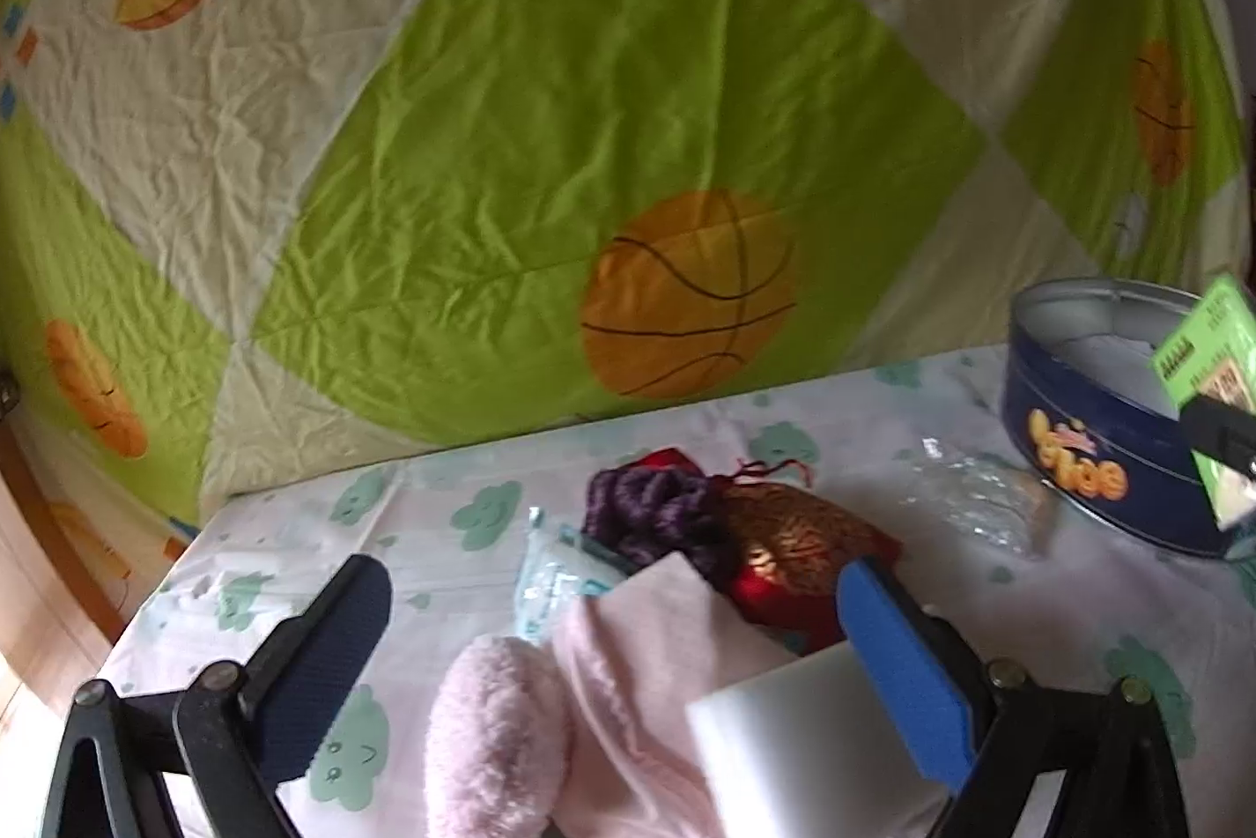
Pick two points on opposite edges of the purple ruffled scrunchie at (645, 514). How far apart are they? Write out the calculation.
Real span ~ 5.9 cm
Edge pixels: (587, 496), (733, 539)
Apparent span = sqrt((733 - 587)**2 + (539 - 496)**2) = 152 px
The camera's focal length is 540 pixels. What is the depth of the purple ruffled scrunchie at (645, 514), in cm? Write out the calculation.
Distance = focal length * real span / apparent span = 540 * 5.9 / 152 = 21.0 cm
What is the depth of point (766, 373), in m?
0.39
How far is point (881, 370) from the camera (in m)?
0.37
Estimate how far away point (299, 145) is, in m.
0.27
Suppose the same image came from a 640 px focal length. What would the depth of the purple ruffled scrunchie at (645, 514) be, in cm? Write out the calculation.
Distance = focal length * real span / apparent span = 640 * 5.9 / 152 = 24.8 cm
